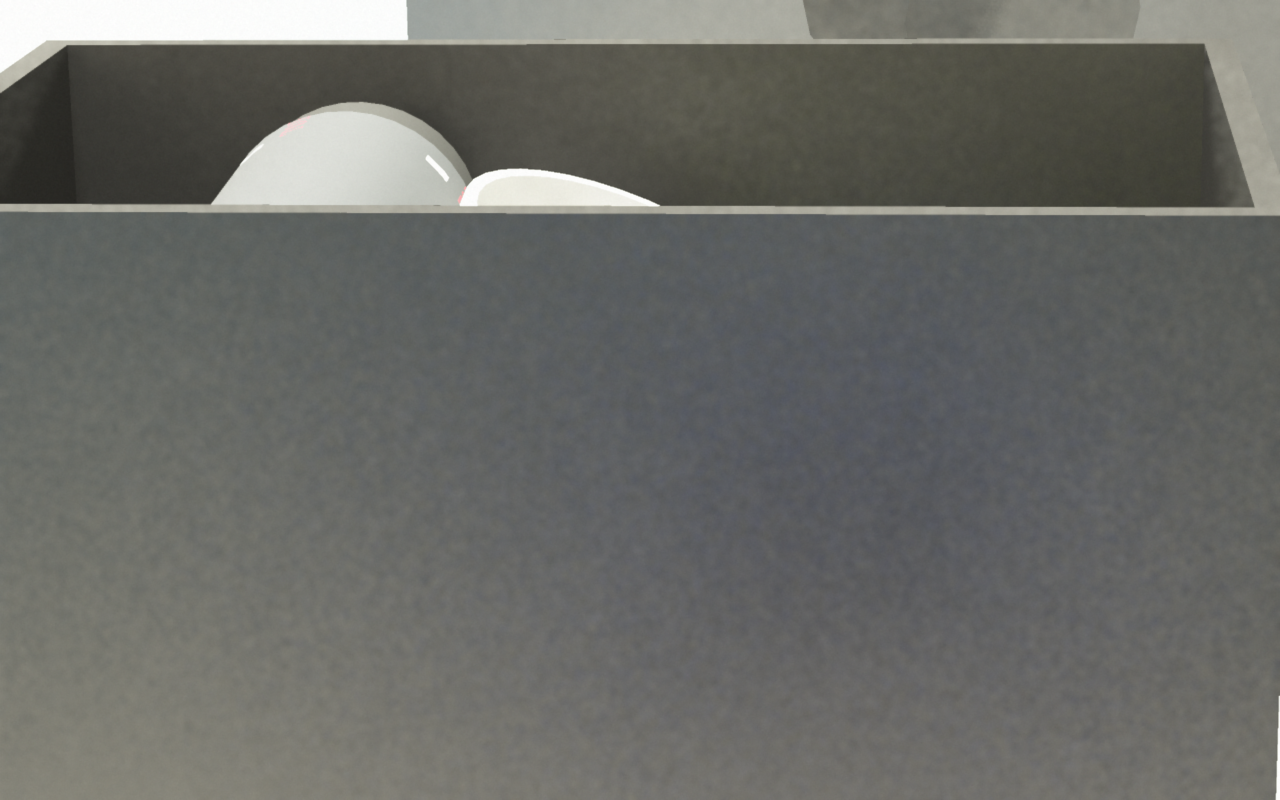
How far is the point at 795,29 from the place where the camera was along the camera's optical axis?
150.7 cm

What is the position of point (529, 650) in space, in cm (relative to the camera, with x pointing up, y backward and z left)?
(-5.2, -75.6, 2.3)

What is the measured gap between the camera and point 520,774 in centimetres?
76.4

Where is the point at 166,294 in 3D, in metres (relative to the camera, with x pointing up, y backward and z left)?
(0.021, -0.743, 0.096)

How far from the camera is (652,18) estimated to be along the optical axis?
151.9 cm

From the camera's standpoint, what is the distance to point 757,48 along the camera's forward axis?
0.91 m

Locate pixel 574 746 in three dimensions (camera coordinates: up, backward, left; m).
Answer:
(-0.072, -0.761, 0.014)

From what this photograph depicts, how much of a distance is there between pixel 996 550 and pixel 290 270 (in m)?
0.15

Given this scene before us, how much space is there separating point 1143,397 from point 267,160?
23.0 centimetres

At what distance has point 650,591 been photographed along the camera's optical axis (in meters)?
0.75

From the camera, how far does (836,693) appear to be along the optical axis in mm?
752

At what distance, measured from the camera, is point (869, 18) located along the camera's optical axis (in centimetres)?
119.6

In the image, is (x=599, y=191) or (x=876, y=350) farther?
(x=599, y=191)

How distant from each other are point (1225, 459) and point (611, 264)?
5.06 inches

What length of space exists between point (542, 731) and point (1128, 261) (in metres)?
0.16

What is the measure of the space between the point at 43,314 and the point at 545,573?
4.54 inches

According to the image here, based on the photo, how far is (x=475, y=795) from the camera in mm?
766

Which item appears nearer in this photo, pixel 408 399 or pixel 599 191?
pixel 408 399

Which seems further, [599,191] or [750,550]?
[599,191]

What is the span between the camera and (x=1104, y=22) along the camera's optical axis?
3.907 feet

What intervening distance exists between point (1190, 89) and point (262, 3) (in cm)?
245.9
